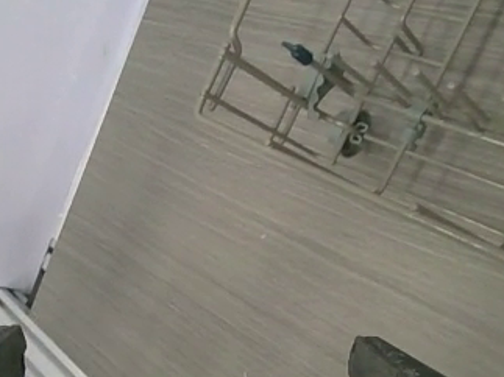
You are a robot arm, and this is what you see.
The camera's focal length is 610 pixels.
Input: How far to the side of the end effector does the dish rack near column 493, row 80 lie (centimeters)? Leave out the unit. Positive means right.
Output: 19.6
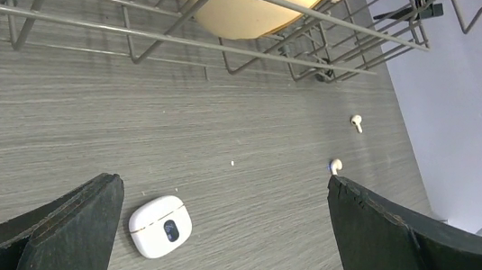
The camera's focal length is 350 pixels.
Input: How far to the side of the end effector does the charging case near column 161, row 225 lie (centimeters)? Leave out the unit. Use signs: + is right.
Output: -5.5
